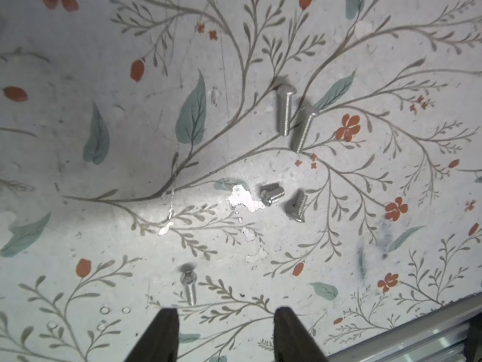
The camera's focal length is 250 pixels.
Ignoring sideways offset, the aluminium frame rail at (430, 340) is ahead of the fingertips along the approach axis by 8.6 cm.
The horizontal and vertical correction to target the aluminium frame rail at (430, 340) is 19.3 cm to the right and 14.7 cm down.
